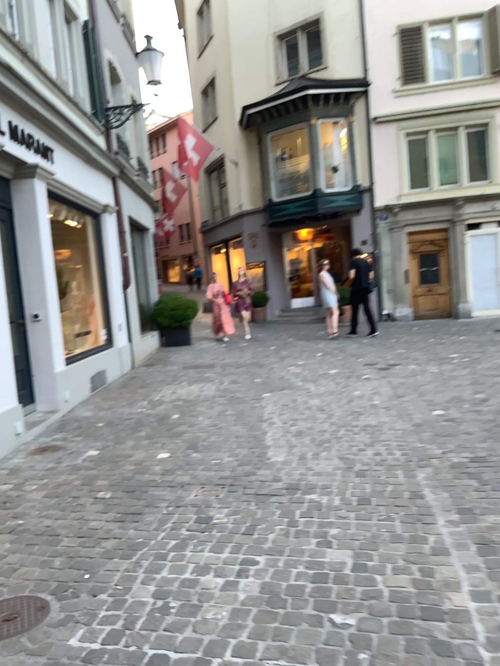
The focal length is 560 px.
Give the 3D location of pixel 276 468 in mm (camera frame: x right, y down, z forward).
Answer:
(188, 986, 3863)

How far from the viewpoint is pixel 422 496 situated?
324 cm

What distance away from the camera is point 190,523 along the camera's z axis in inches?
121

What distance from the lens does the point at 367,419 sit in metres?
4.94

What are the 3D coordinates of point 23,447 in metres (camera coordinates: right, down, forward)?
(-1.91, 1.03, 4.74)

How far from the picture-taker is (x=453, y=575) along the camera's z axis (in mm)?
2428

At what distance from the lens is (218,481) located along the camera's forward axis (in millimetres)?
3684

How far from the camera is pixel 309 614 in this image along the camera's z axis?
2.20m

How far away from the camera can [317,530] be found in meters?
2.90

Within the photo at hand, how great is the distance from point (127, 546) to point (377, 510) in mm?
1361

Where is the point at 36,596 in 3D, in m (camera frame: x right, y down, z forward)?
(-0.94, 1.19, 2.47)

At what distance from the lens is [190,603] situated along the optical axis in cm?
233

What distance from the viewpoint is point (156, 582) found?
2504mm

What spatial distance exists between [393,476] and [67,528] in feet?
6.54

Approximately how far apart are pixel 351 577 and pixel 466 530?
29.6 inches
